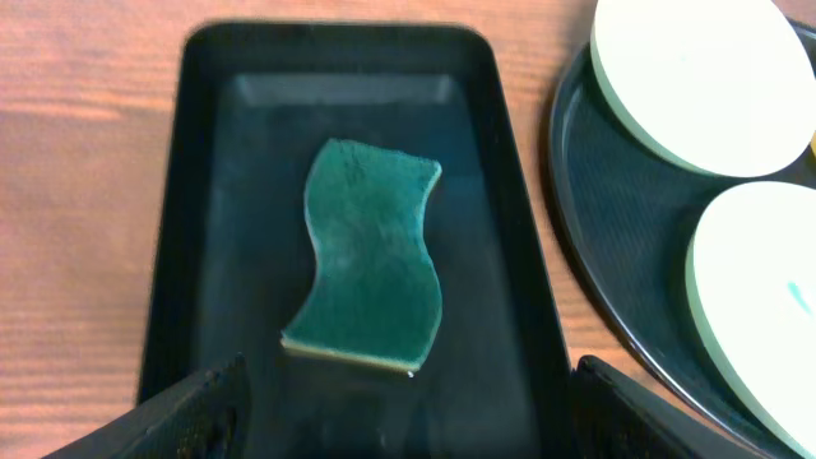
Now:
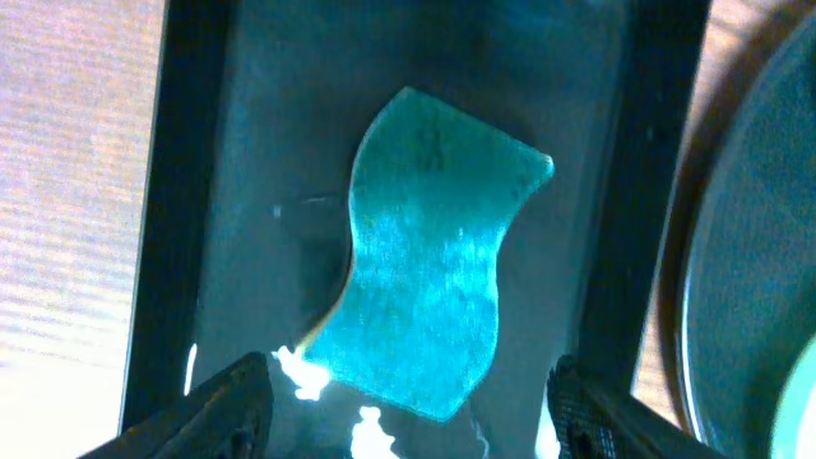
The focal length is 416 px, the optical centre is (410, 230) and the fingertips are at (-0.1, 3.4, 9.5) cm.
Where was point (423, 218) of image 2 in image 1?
[360, 214]
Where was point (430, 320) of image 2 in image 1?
[383, 284]
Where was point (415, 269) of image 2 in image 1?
[362, 250]
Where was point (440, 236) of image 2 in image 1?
[375, 223]
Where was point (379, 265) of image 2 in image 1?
[336, 255]
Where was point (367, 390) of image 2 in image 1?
[345, 354]
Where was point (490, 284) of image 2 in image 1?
[422, 253]
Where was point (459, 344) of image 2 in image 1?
[412, 299]
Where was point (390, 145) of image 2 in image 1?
[327, 173]
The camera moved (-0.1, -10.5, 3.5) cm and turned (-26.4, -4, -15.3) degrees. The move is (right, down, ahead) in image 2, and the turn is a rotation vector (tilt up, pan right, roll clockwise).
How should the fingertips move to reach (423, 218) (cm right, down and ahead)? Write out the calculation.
Match in image 1: (360, 214)
Lens distortion: small
Without the rotation = (360, 214) rotated by (26.4, 4, 15.3) degrees = (419, -5)
Shift in y = -5 - 218 = -223 px
Pixels from centre = -5 - 230 = -235 px
Depth = (focal length * move down - pixels from centre * move ahead) / shift = (416 * (-10.5) - (-235) * 3.5) / (-223) = (-4368 - (-822.5)) / (-223) = -3545.5 / (-223) = 15.9 cm
Right of the camera = (x - centre x) * depth / focal length = (423 - 410) * 15.9 / 416 = 0.5 cm
Down from the camera = (y - centre y) * depth / focal length = (218 - 230) * 15.9 / 416 = -0.5 cm
From the fingertips = (right, down, depth) - fingertips = (0.5, -0.5, 15.9) - (-0.1, 3.4, 9.5) = (0.6, -3.9, 6.4) cm
Is that point where the fingertips would close? no
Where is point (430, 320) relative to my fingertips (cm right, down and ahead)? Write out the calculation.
Match in image 1: (383, 284)
Lens distortion: small
Without the rotation = (383, 284) rotated by (26.4, 4, 15.3) degrees = (424, 83)
Shift in y = 83 - 320 = -237 px
Pixels from centre = 83 - 230 = -147 px
Depth = (focal length * move down - pixels from centre * move ahead) / shift = (416 * (-10.5) - (-147) * 3.5) / (-237) = (-4368 - (-514.5)) / (-237) = -3853.5 / (-237) = 16.3 cm
Right of the camera = (x - centre x) * depth / focal length = (430 - 410) * 16.3 / 416 = 0.8 cm
Down from the camera = (y - centre y) * depth / focal length = (320 - 230) * 16.3 / 416 = 3.5 cm
From the fingertips = (right, down, depth) - fingertips = (0.8, 3.5, 16.3) - (-0.1, 3.4, 9.5) = (0.9, 0.1, 6.8) cm
Is that point where the fingertips would close? no
